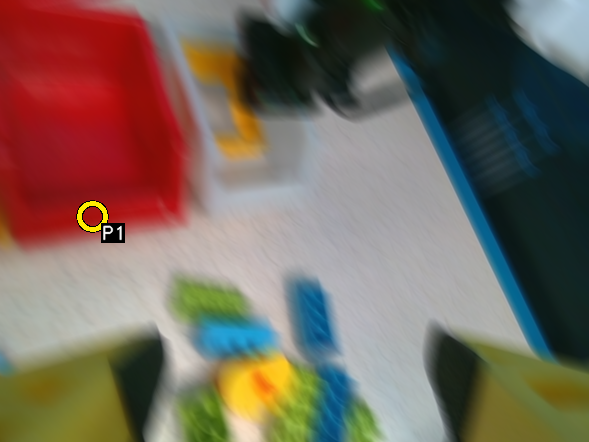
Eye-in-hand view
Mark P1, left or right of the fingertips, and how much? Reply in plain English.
It comes to 156 millimetres to the left.
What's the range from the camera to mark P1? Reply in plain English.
Its depth is about 266 millimetres.
